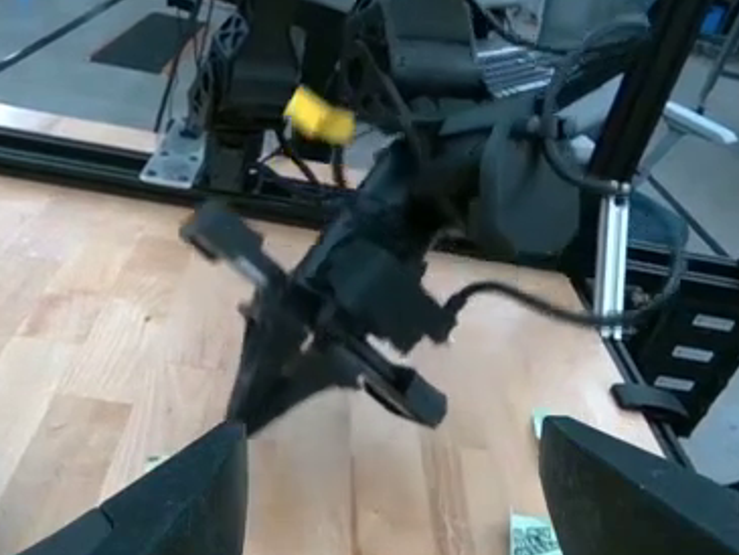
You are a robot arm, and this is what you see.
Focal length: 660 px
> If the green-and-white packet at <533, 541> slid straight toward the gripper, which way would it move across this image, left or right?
Left
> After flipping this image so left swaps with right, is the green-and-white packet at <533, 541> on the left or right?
Left
